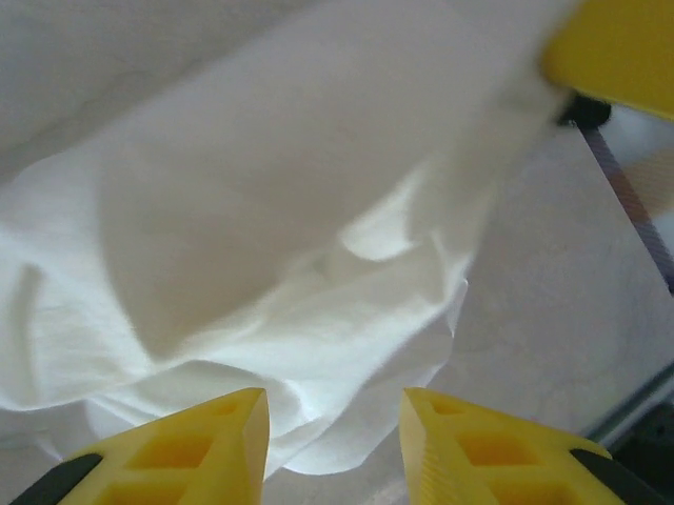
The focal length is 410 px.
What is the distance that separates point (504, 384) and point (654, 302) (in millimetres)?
297

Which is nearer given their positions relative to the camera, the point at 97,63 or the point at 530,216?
the point at 97,63

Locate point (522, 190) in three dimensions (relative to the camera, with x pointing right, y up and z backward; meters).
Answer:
(0.232, 0.076, -0.497)

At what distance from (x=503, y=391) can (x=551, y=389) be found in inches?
2.47

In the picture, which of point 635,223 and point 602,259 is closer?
point 602,259

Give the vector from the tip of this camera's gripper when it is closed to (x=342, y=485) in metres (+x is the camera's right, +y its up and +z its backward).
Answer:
(0.008, -0.132, -0.203)

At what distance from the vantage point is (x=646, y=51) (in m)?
0.066

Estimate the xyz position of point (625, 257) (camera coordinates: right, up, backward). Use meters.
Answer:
(0.385, -0.004, -0.536)

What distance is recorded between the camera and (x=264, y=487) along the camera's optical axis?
0.905 feet

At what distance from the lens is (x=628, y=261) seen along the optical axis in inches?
21.04

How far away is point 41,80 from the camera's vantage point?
0.312m

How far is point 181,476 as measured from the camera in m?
0.059

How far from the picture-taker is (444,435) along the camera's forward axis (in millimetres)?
69

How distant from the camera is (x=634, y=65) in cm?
6.8

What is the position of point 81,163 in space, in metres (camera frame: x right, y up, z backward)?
(-0.179, 0.065, -0.295)

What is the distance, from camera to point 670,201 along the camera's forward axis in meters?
0.593

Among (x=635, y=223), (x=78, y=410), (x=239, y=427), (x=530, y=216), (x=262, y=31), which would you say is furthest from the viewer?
(x=635, y=223)

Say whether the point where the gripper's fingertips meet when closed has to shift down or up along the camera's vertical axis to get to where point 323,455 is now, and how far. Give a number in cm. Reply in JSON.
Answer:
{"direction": "down", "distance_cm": 10.0}

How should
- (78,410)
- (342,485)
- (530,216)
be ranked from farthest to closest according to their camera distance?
(530,216) > (342,485) > (78,410)

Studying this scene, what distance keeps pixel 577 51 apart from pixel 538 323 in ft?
1.357

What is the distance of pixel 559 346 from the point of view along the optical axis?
43.1 centimetres

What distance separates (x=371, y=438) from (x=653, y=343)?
41.1 cm

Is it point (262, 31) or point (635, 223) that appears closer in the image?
point (262, 31)

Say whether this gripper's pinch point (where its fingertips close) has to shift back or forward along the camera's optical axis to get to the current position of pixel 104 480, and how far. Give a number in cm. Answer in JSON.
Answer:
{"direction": "back", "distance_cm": 3.5}

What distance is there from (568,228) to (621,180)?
0.222 m

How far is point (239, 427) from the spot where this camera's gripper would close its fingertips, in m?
0.027

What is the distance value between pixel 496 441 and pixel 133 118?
0.347 meters
